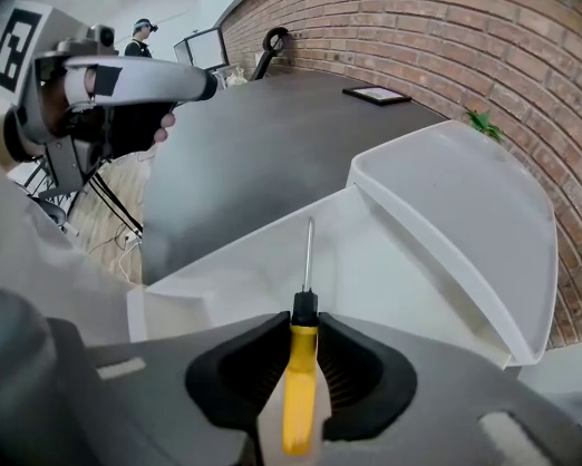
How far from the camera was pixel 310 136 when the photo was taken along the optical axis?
0.29 metres

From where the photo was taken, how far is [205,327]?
5.65 inches

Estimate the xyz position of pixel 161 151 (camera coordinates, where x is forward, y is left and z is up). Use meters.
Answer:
(0.358, 0.340, 0.211)

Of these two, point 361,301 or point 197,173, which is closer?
point 361,301

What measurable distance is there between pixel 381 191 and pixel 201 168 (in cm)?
29.8

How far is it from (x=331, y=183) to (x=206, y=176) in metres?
0.20

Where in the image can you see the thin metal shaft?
[309,250]

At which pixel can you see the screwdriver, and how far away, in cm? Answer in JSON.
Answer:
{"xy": [299, 386], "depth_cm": 9.7}

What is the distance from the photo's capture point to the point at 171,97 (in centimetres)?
7.9

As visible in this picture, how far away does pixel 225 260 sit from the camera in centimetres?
12.6

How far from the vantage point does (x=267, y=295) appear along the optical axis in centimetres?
14.8

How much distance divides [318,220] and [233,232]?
4.36 inches

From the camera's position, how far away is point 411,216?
84 millimetres

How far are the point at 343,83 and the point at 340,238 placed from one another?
0.73 metres

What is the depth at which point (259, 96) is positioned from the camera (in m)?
0.48

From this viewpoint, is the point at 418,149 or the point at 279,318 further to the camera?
the point at 418,149

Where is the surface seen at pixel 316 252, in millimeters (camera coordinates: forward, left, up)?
(157, -24, -18)

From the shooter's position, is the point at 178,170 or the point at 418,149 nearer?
the point at 418,149

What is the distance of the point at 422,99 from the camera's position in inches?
14.94
